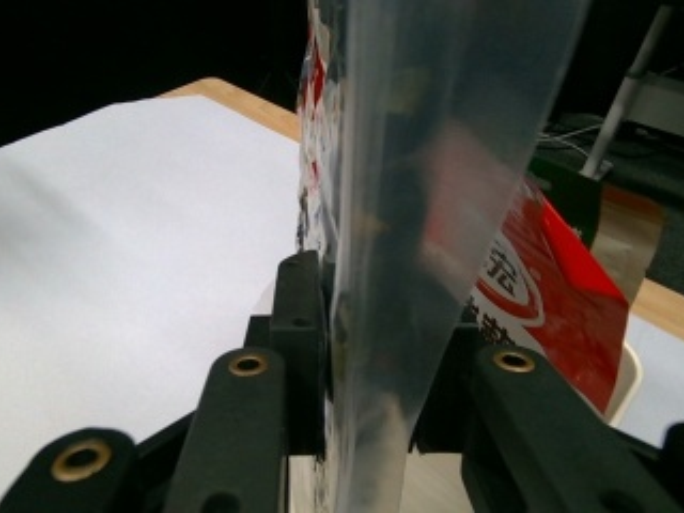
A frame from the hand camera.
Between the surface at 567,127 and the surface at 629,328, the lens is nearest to the surface at 629,328.
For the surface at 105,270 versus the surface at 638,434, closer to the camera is the surface at 638,434.
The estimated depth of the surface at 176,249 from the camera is 17.4 inches.
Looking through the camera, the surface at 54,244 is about 17.4 inches away.
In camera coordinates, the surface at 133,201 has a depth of 19.4 inches.
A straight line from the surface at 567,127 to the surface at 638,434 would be 75.1 inches long.
